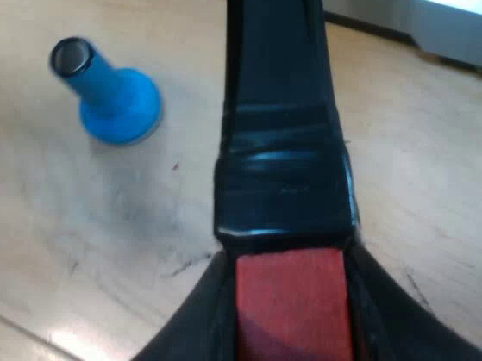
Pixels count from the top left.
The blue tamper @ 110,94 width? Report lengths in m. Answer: Just about 0.070 metres.
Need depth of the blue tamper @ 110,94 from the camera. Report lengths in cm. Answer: Looks like 29.7 centimetres.
